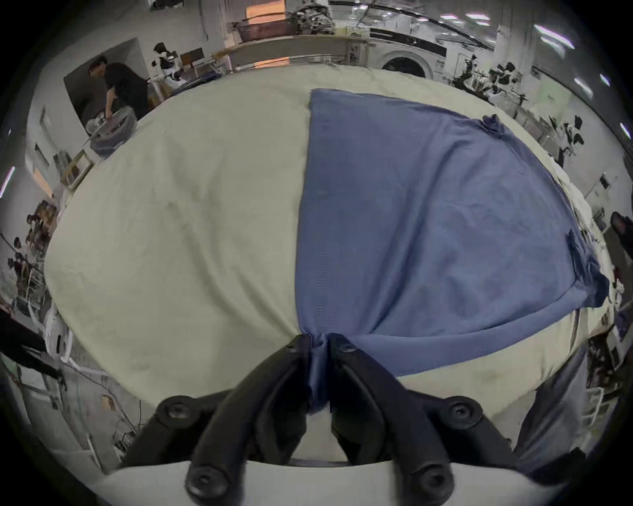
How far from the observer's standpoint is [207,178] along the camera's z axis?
17.5 centimetres

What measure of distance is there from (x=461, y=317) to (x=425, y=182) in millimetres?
165

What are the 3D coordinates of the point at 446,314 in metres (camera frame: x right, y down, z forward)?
(0.139, 0.066, 0.163)

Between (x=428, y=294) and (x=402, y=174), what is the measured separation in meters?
0.140

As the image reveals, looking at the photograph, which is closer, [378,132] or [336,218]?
[336,218]

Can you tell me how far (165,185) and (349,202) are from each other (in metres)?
0.221

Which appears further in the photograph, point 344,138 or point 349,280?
point 344,138

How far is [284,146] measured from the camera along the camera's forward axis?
0.637 ft

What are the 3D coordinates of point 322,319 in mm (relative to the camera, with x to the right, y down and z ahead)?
(5, 58, 158)

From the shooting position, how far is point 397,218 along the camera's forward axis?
0.598 ft

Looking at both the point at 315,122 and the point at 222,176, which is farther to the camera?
the point at 315,122

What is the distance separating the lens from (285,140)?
19.7cm

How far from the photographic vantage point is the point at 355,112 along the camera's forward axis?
9.23 inches

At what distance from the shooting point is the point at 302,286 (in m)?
0.165

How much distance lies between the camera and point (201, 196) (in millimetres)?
171

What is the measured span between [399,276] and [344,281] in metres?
0.055

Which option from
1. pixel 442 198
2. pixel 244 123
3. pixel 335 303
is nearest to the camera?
pixel 335 303

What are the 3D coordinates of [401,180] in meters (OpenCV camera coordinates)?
(0.098, -0.084, 0.193)

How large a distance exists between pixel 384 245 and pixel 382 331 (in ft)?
0.271

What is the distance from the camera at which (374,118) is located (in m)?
0.230

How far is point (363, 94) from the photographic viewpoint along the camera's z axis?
281mm

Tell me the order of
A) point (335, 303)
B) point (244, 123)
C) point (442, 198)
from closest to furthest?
point (335, 303) → point (442, 198) → point (244, 123)

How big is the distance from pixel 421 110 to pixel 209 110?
42.7 centimetres
